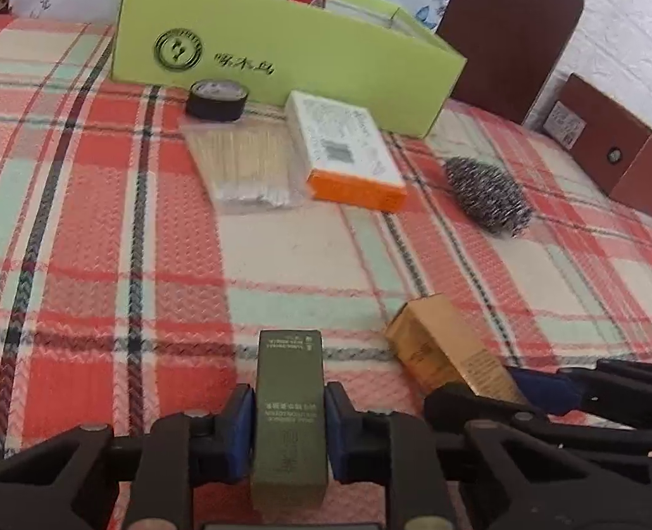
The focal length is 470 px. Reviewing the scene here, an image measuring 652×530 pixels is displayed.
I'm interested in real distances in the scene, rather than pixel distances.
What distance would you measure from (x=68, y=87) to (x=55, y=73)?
1.06 inches

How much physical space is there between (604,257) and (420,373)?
1.101ft

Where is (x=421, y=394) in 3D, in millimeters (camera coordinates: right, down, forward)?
(44, 58, 206)

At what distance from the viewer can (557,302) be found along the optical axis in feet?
1.058

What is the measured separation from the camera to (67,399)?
0.143 meters

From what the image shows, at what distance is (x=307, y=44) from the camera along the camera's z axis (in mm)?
322

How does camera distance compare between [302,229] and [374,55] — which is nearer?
[302,229]

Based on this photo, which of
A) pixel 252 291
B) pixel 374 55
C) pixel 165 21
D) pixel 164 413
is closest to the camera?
pixel 164 413

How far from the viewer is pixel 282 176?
0.279 meters

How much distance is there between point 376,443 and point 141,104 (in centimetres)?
28.2

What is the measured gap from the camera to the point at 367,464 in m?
0.098

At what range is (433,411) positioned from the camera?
0.605 feet

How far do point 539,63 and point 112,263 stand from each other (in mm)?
617

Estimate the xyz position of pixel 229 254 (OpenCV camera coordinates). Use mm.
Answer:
(-47, -5, 228)

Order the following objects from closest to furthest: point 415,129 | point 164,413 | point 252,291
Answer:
1. point 164,413
2. point 252,291
3. point 415,129

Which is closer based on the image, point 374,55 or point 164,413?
point 164,413

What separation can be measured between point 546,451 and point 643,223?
0.673 metres

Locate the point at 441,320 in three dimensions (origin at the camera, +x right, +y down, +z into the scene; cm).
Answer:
(5.4, 2.5, 21.3)

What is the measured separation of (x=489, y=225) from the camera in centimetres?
34.6

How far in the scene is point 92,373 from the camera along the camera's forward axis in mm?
155

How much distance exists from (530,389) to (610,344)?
0.177 m

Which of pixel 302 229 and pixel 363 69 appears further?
pixel 363 69

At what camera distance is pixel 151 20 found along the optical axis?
278 millimetres
